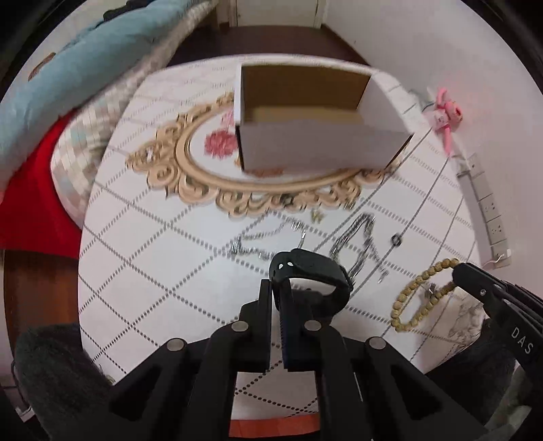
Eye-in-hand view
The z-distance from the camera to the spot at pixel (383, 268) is 19.1 centimeters.
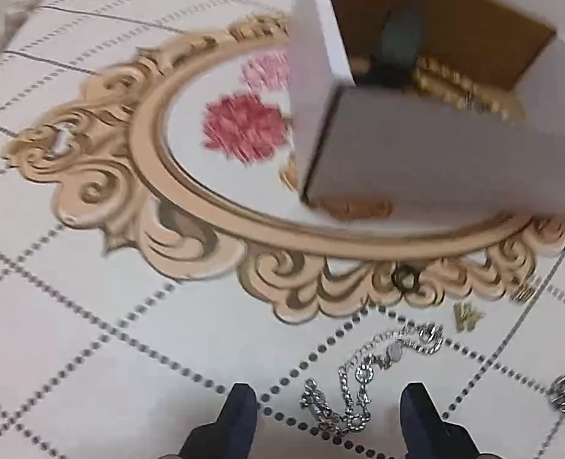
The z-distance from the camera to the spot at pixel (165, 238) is 15.3 centimeters.
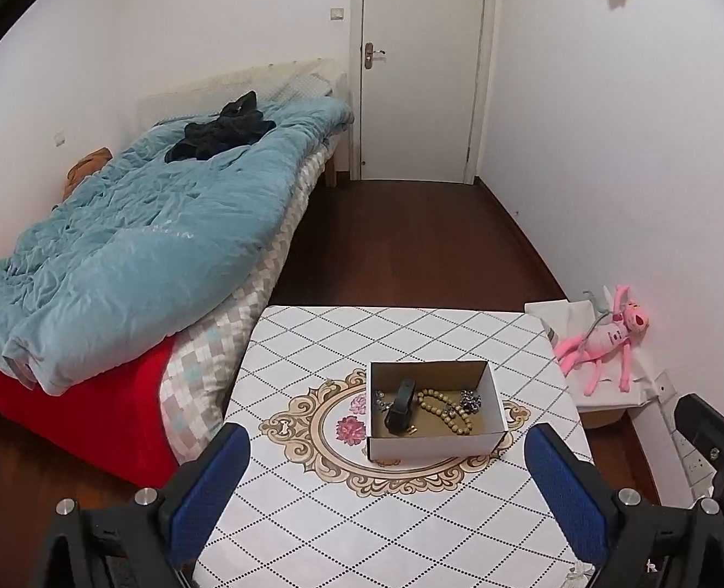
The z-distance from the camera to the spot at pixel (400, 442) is 37.1 centimeters.
